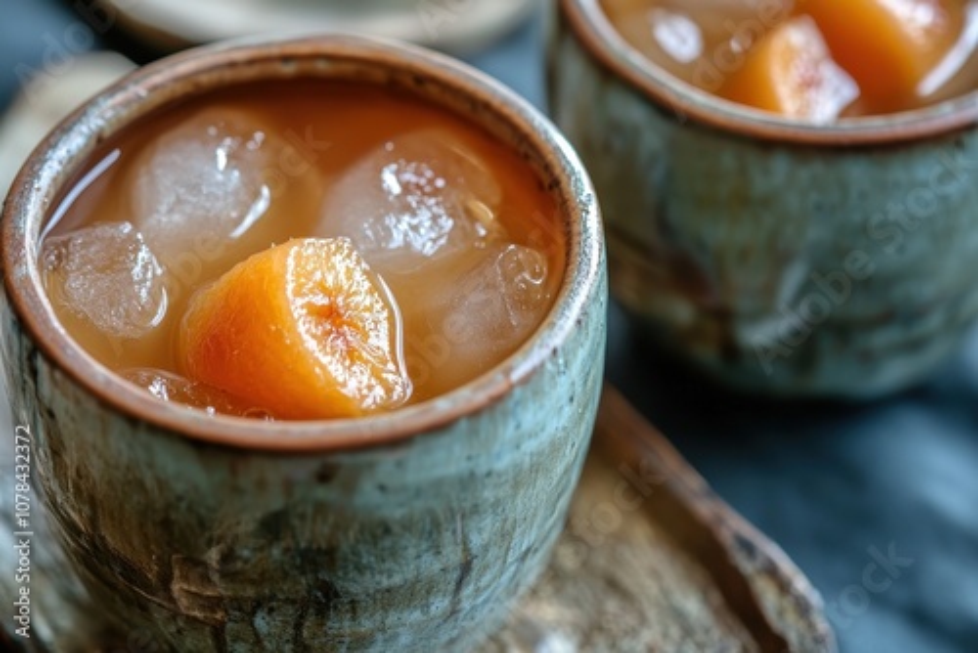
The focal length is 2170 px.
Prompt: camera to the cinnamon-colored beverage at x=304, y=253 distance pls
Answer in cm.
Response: 29.1 centimetres

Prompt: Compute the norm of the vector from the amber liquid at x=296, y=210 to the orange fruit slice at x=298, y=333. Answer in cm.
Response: 3.8 centimetres

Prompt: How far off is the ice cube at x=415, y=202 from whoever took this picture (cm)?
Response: 31.6 centimetres

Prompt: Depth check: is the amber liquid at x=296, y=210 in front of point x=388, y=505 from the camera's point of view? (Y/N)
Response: N

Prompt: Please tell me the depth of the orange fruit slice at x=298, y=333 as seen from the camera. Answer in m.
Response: 0.283 metres

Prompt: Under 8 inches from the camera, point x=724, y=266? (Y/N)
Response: N

